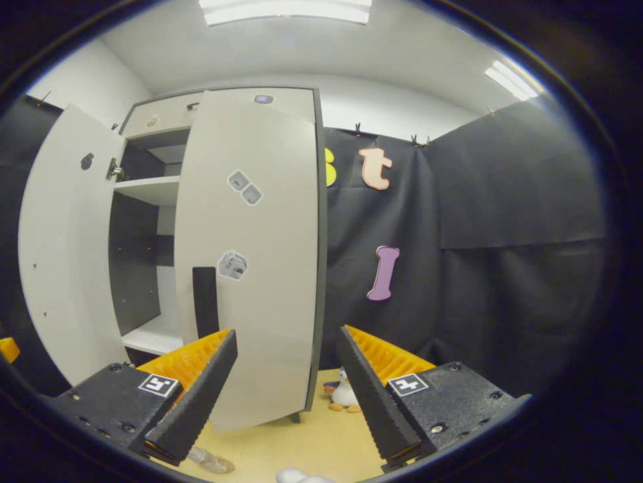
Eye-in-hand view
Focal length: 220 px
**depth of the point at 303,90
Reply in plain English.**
Its depth is about 0.42 m.

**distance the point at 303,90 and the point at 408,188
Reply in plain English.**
0.80 m or so.

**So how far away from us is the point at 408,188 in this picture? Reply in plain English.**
1.03 m, roughly.

